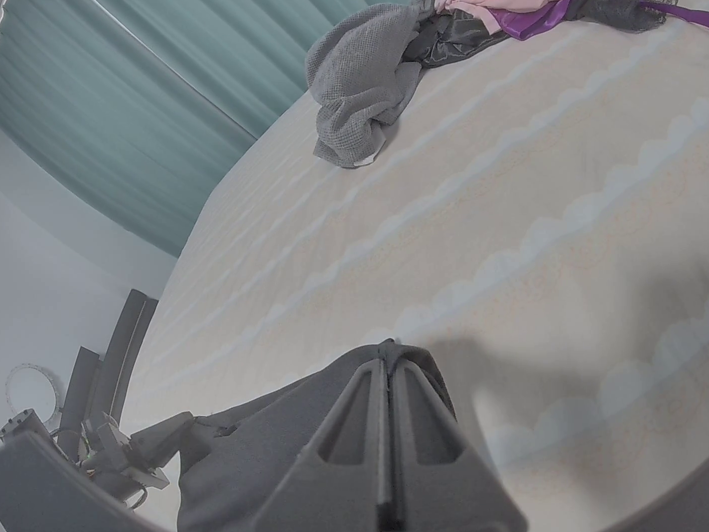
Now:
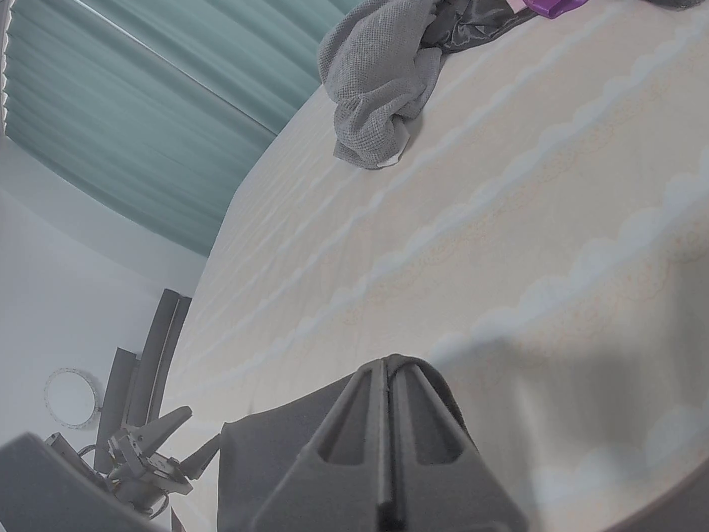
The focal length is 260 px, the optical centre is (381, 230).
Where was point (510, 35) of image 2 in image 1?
[484, 54]
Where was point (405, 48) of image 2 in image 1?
[387, 60]
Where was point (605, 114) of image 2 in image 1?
[558, 119]
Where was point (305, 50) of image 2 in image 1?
[292, 58]
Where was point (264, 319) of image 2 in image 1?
[235, 310]
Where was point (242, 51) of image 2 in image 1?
[230, 53]
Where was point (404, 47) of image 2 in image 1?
[386, 59]
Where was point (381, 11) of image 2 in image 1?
[369, 24]
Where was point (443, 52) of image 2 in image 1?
[422, 67]
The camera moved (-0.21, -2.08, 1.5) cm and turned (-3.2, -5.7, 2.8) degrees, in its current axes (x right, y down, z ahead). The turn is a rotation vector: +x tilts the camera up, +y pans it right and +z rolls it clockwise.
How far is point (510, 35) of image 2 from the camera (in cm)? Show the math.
Same point in image 1: (484, 54)
Lens distortion: too large to triangulate
Estimated depth ≈ 21.8 cm
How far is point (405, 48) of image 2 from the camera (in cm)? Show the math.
Same point in image 1: (387, 60)
Lens distortion: too large to triangulate
Estimated depth ≈ 25.7 cm
